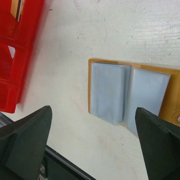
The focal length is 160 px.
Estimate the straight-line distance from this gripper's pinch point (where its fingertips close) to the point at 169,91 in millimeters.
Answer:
112

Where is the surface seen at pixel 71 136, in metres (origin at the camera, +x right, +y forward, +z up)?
(-0.044, 0.380, -0.109)

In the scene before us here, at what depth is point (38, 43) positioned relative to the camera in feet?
1.308

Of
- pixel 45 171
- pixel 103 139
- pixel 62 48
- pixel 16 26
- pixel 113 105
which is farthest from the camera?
pixel 45 171

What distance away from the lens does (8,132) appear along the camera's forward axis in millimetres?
87

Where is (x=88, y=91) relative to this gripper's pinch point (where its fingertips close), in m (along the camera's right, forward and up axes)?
(-0.004, 0.152, 0.016)

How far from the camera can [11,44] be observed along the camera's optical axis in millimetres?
370

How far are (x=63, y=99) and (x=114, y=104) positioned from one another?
148mm

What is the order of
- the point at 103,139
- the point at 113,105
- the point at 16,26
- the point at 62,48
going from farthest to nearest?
the point at 16,26 → the point at 62,48 → the point at 103,139 → the point at 113,105

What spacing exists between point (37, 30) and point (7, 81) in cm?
16.1

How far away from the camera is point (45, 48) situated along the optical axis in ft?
1.251

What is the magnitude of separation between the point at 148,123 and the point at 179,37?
134 mm

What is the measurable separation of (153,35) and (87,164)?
0.955ft

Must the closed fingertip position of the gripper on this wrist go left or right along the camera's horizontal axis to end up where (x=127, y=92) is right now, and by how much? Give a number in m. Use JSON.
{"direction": "right", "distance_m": 0.054}

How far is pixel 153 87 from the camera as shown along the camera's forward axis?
0.208 metres

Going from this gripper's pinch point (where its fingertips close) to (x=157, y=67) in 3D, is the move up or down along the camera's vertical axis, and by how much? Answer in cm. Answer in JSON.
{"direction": "up", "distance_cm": 4.8}

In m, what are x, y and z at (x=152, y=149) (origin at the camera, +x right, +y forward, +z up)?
(0.041, 0.104, -0.039)

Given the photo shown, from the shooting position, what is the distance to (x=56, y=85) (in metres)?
0.380

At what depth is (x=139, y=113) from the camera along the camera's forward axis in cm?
13.3

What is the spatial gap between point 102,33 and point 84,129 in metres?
0.193

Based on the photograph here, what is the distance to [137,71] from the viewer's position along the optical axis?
0.225 m

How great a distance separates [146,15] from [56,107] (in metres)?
0.282

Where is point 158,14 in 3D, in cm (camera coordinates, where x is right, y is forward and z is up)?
(8.6, 20.1, 9.5)

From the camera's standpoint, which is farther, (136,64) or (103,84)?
(103,84)

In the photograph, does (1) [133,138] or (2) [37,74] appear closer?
(1) [133,138]

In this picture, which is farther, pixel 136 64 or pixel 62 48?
pixel 62 48

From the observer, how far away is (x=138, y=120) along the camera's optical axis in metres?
0.136
